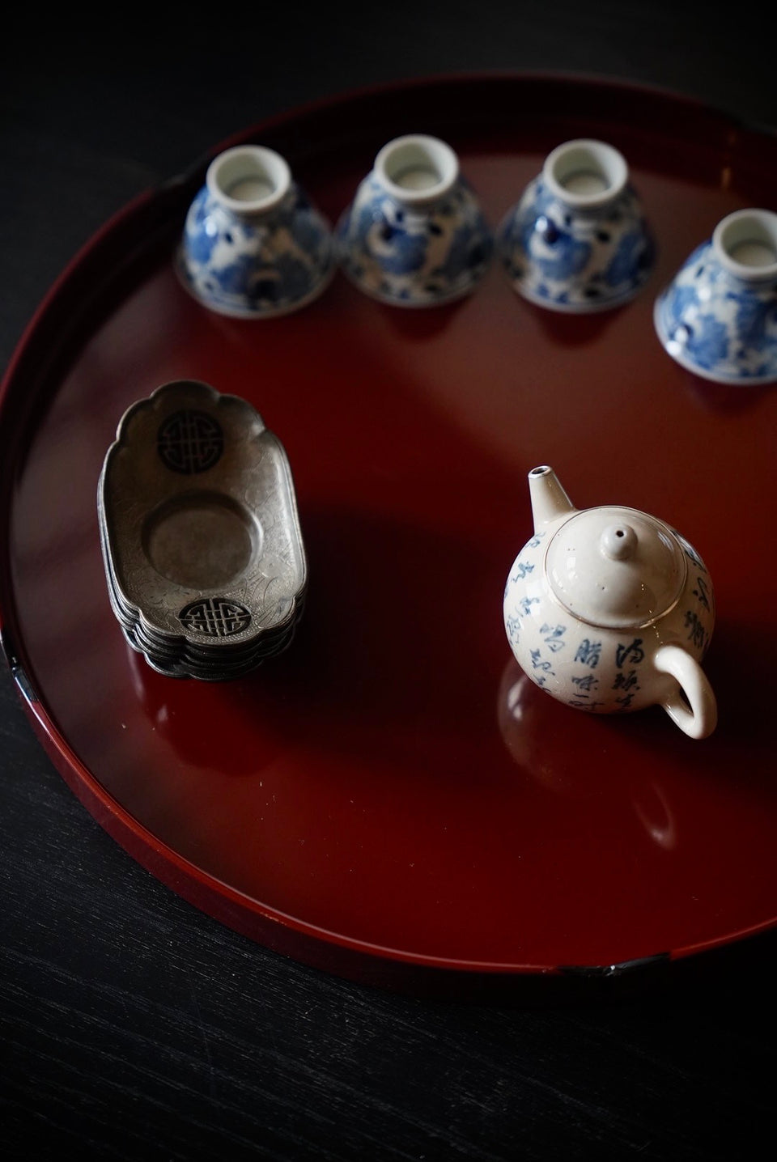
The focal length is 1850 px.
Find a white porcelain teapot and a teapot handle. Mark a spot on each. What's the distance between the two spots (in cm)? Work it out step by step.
White porcelain teapot: pixel (611, 609), depth ≈ 63.5 cm
Teapot handle: pixel (688, 692), depth ≈ 63.8 cm
Offset across the image ≈ 3.9 cm
Depth offset = 63.8 - 63.5 = 0.3 cm
Straight-line distance = sqrt(offset across the image^2 + depth offset^2) = sqrt(3.9^2 + 0.3^2) = 3.9 cm
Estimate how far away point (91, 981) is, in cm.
66.5
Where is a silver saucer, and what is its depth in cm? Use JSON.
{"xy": [200, 533], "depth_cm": 71.6}
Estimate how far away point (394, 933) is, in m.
0.650
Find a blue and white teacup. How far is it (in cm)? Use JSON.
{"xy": [579, 231], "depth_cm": 77.5}
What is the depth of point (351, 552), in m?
0.735
